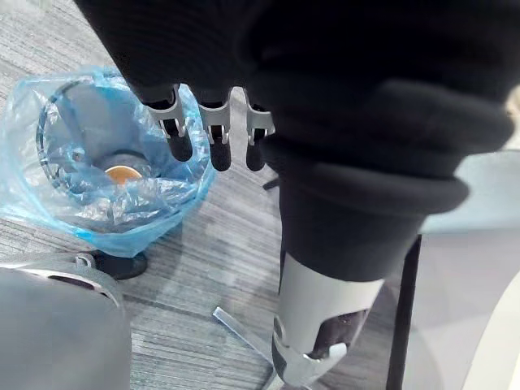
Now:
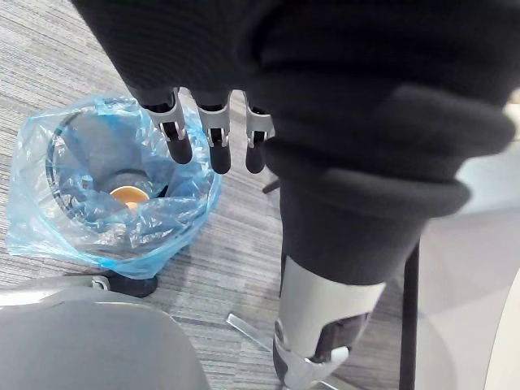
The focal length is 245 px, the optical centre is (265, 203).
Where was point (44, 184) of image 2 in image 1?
[32, 150]
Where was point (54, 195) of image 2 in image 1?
[41, 162]
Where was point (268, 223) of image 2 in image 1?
[265, 219]
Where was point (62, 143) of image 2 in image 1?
[55, 111]
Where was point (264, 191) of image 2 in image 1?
[264, 187]
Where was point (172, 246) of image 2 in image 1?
[156, 227]
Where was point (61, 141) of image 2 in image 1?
[54, 109]
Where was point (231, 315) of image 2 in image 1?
[218, 309]
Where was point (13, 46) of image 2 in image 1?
[25, 17]
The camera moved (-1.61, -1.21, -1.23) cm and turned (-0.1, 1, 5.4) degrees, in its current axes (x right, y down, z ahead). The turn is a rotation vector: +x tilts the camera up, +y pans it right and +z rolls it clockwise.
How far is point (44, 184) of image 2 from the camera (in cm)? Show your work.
Same point in image 1: (32, 150)
Lens distortion: small
With the camera's turn undone = (32, 150) rotated by (0.1, -1, -5.4) degrees = (20, 171)
Shift in x = 20 - 44 = -24 px
Pixels from centre = 20 - 265 = -245 px
Depth = (focal length * move right - pixels from centre * move ahead) / shift = (245 * (-1.61) - (-245) * (-1.23)) / (-24) = (-394.45 - 301.35) / (-24) = -695.8 / (-24) = 29.0 cm
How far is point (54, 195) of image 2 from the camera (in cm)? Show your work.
Same point in image 1: (41, 162)
Lens distortion: small
With the camera's turn undone = (41, 162) rotated by (0.1, -1, -5.4) degrees = (30, 183)
Shift in x = 30 - 54 = -24 px
Pixels from centre = 30 - 265 = -235 px
Depth = (focal length * move right - pixels from centre * move ahead) / shift = (245 * (-1.61) - (-235) * (-1.23)) / (-24) = (-394.45 - 289.05) / (-24) = -683.5 / (-24) = 28.5 cm
